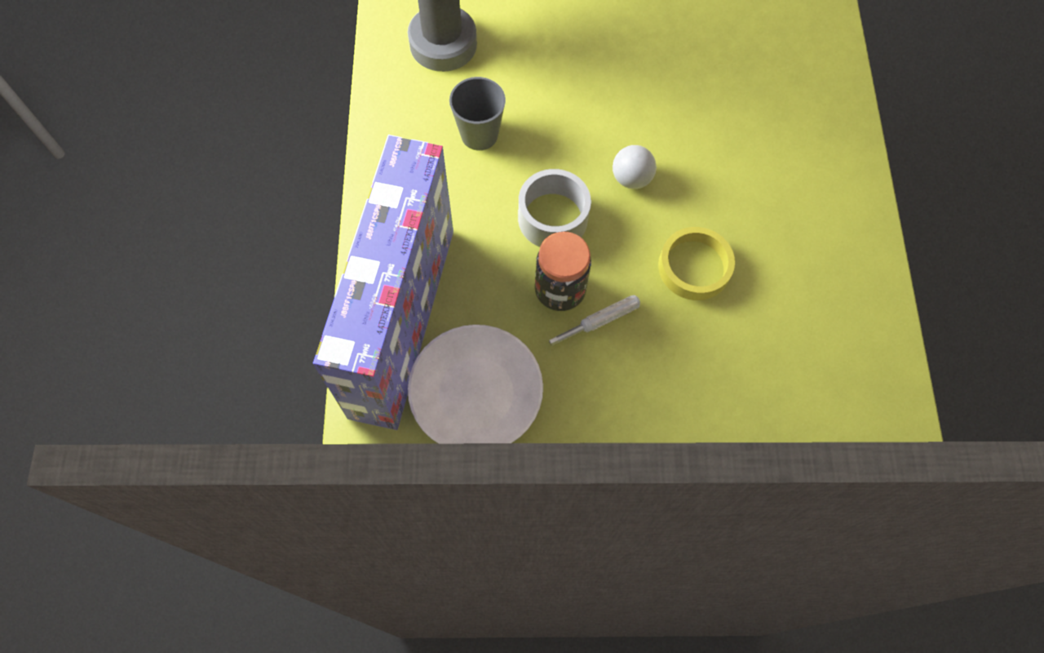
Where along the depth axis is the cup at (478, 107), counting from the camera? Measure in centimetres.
118.0
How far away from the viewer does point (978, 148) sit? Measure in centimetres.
230.9
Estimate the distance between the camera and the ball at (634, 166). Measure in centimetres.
111.7
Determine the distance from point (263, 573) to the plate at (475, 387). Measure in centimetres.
37.2
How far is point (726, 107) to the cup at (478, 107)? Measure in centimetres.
34.7
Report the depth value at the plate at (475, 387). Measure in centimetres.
105.3
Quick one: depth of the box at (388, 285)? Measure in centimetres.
89.1
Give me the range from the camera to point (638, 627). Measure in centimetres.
152.5
